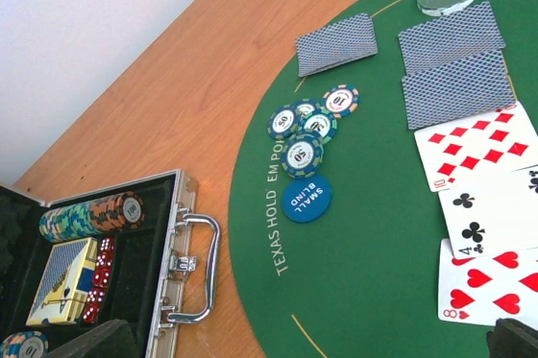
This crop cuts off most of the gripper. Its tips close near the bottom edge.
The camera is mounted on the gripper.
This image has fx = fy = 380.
Q: Measure how far the blue disc @ column 305, row 198 is from the gripper's fingertips. Tell me briefly.
A: Around 251 mm, I'd say.
